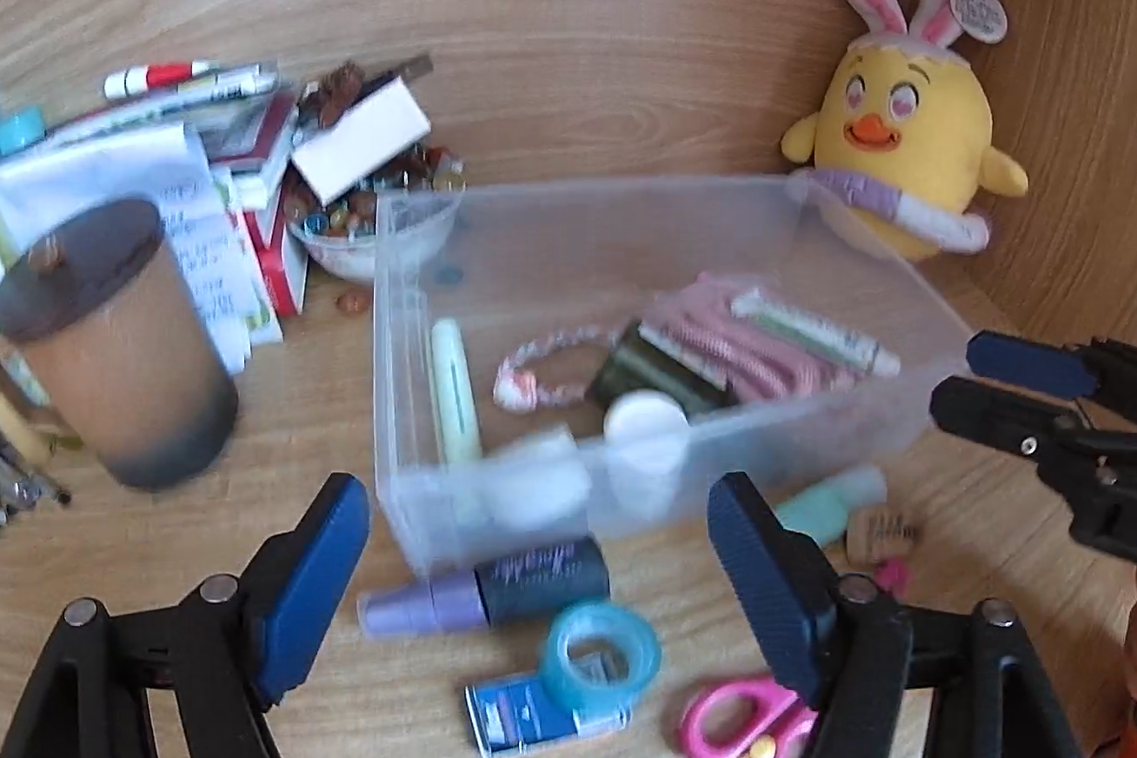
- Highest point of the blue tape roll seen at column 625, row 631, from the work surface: 2.2 centimeters.
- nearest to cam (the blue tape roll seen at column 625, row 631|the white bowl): The blue tape roll.
